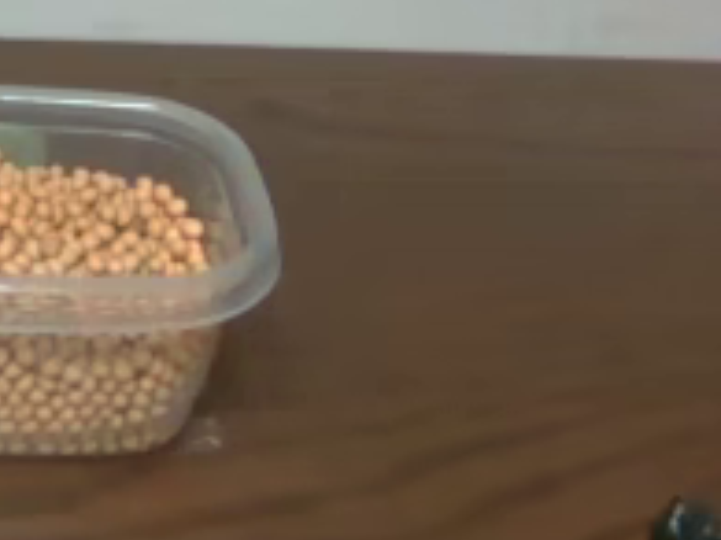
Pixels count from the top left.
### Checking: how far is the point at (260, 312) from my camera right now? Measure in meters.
I'd say 0.43m.

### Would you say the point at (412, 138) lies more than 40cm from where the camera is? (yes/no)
Yes

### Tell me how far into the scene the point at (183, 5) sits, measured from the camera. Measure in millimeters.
Somewhere near 618mm.

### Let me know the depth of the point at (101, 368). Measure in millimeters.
It's 320mm away.

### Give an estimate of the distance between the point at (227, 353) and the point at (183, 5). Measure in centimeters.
About 27cm, straight-line.

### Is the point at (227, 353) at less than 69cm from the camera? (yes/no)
Yes

